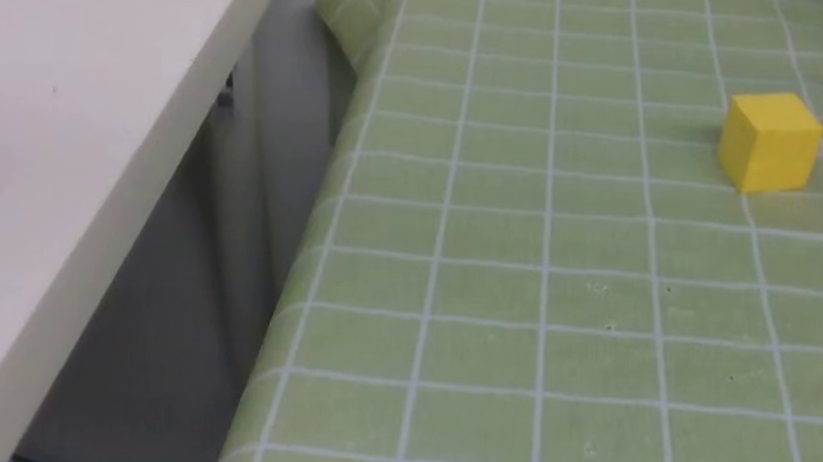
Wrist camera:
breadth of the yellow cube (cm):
5.0
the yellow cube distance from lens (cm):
52.5
